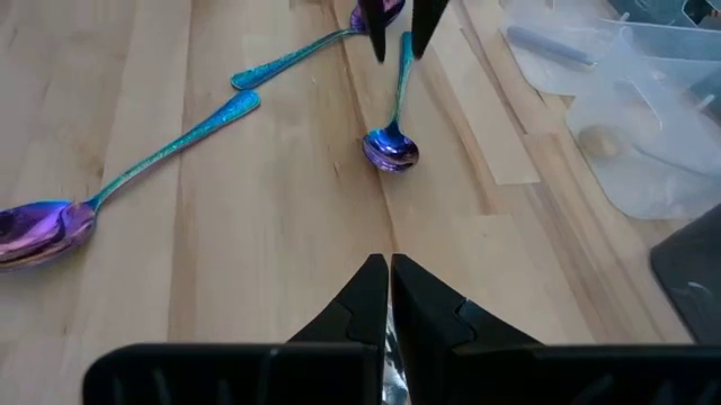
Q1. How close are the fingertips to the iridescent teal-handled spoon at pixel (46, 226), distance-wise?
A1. Looks like 7.7in.

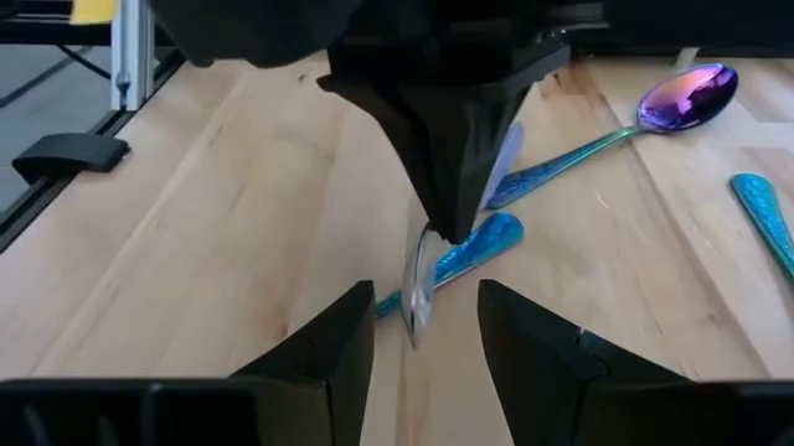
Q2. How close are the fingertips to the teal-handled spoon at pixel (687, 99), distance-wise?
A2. Looks like 9.6in.

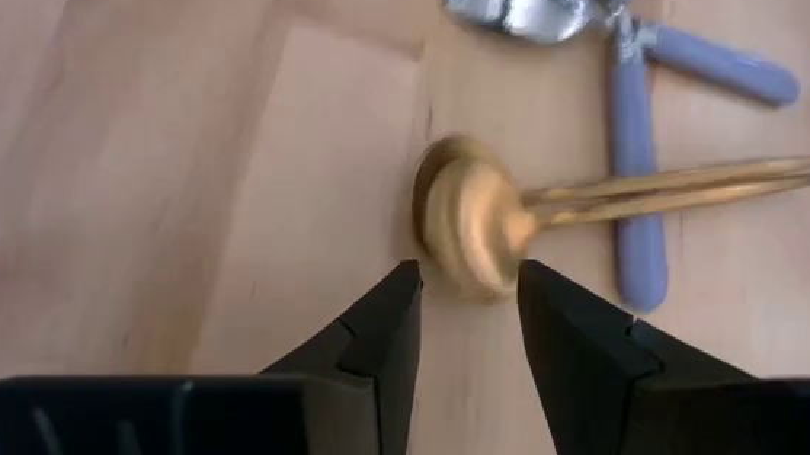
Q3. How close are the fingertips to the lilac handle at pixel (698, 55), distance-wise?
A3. Looks like 5.5in.

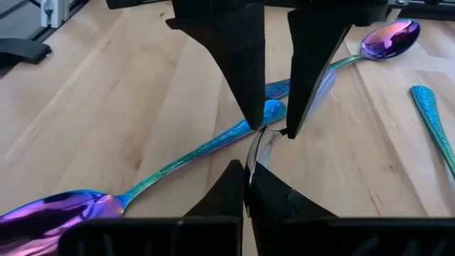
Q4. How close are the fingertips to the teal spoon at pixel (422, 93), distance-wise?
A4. Looks like 8.1in.

